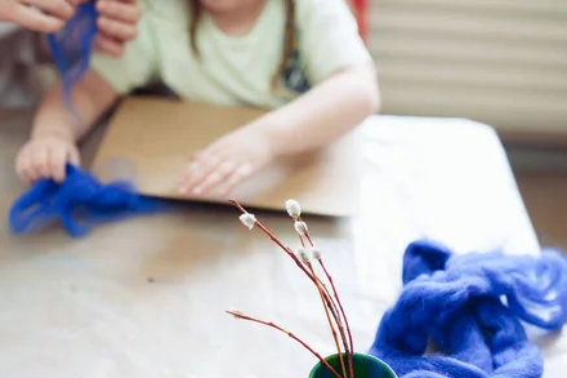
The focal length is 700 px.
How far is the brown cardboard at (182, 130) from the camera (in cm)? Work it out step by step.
Endpoints: (100, 140), (357, 169)
Physical span ~ 31.7 cm
Span in pixels = sqrt((357 - 100)**2 + (169 - 140)**2) = 259 px
Distance = focal length * physical span / span in pixels = 700 * 31.7 / 259 = 85.7 cm
